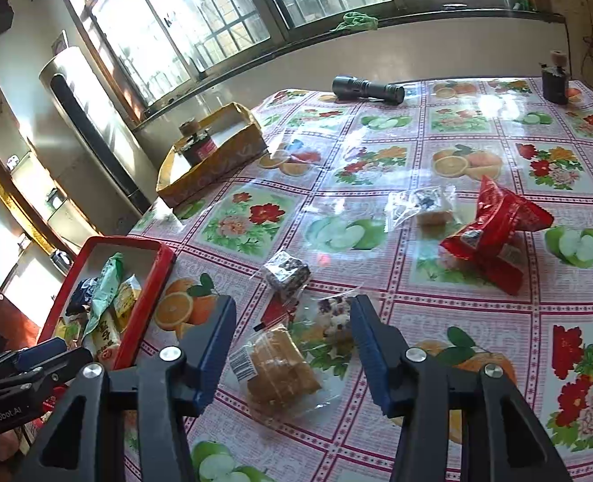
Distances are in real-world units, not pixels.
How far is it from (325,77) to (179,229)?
3.605ft

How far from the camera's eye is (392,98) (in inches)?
17.00

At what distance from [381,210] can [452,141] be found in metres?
0.157

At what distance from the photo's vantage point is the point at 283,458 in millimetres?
147

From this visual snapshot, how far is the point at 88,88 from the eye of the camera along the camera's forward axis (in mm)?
1255

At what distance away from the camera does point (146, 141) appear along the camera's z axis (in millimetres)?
1813

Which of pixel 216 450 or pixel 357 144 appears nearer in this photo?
pixel 216 450

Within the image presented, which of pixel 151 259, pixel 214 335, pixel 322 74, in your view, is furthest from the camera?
pixel 322 74

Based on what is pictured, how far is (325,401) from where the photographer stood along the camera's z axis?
6.67 inches

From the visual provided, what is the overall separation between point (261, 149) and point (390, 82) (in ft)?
3.128

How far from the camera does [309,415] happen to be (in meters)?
0.166

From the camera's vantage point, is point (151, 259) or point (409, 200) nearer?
point (409, 200)

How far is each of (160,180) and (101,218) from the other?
6.017ft

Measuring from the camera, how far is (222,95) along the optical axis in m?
1.356

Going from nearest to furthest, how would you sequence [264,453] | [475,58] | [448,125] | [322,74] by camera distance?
1. [264,453]
2. [448,125]
3. [475,58]
4. [322,74]

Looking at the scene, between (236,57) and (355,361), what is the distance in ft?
5.319

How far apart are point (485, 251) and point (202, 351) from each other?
7.62 inches

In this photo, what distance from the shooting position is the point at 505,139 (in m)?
0.265

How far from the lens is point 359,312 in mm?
105

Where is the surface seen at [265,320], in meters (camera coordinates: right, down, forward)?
(-0.027, 0.071, 0.236)

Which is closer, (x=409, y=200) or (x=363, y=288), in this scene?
(x=363, y=288)

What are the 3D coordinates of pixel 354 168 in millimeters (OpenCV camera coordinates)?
(74, -92, 339)

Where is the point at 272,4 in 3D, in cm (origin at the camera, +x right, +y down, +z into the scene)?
(-11.1, -116.0, 98.1)
